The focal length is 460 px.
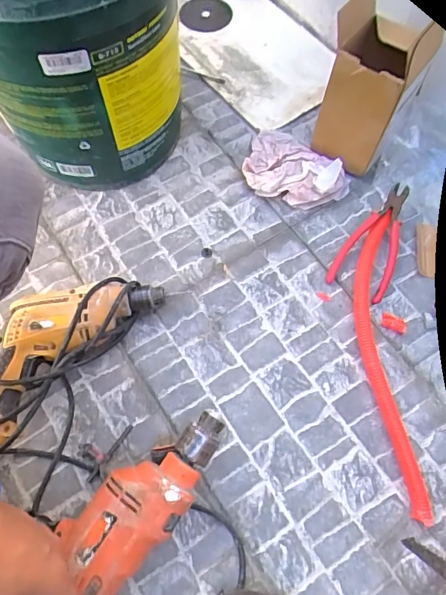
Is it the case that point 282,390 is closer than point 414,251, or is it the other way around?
point 282,390

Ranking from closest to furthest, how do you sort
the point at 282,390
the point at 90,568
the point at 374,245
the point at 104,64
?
the point at 90,568, the point at 104,64, the point at 282,390, the point at 374,245

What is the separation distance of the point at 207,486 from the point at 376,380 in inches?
9.81

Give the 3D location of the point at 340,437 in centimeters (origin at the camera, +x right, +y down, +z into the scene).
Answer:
(14.4, 17.1, 56.5)

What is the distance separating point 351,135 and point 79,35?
386 millimetres

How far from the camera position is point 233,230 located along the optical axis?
2.272 ft

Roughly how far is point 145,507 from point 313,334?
304 millimetres

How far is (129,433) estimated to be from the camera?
22.23 inches

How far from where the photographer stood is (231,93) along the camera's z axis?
2.670ft

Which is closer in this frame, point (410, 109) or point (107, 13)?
point (107, 13)

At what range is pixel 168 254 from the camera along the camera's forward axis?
67.4 cm

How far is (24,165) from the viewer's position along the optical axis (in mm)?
386

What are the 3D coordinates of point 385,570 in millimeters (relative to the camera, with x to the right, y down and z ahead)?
(178, 299, 505)

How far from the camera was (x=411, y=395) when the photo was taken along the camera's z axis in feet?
1.922

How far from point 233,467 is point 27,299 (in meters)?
0.333

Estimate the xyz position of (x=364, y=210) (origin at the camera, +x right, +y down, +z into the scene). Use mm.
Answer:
(217, -134, 707)

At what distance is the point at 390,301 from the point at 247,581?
39.1 cm

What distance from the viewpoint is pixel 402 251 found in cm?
66.8

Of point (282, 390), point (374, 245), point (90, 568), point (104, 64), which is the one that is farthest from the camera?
point (374, 245)

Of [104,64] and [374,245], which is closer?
[104,64]

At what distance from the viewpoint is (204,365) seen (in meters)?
0.605

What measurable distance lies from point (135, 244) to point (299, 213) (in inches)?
9.95

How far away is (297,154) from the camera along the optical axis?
0.711m
